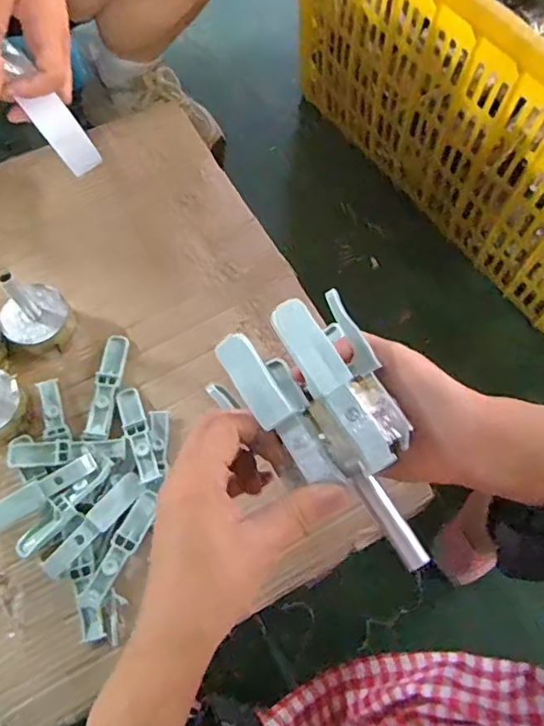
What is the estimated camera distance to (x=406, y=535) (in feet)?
1.03

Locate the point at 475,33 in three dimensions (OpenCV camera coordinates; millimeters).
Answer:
(226, -366, 635)

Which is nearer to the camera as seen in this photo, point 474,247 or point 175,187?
point 175,187

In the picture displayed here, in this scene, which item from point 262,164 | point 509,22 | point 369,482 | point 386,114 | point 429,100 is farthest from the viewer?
point 262,164

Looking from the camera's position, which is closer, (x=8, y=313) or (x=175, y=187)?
(x=8, y=313)

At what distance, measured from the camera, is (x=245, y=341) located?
30.1cm

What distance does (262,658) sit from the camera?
70.8 cm

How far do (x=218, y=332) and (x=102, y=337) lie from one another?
4.52 inches

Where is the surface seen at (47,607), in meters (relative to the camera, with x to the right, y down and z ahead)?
(-0.183, 0.199, 0.465)

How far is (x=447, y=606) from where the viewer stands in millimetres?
723

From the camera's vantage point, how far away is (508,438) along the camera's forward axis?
311 millimetres

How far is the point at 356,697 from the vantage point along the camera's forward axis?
0.52 metres

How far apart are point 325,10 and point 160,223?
0.50 meters

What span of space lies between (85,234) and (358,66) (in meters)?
0.53

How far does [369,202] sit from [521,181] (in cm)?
30.7

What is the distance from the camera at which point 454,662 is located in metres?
0.48

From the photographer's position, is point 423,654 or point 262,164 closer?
point 423,654

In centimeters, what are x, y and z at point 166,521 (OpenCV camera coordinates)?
(-5.2, 7.8, 28.3)

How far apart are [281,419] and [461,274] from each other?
76.2 centimetres

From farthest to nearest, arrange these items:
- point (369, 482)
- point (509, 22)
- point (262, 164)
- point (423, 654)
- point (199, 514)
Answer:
point (262, 164) → point (509, 22) → point (423, 654) → point (369, 482) → point (199, 514)

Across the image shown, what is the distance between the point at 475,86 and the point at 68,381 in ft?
1.96

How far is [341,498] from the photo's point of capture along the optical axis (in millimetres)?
297

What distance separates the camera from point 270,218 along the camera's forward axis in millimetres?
1281
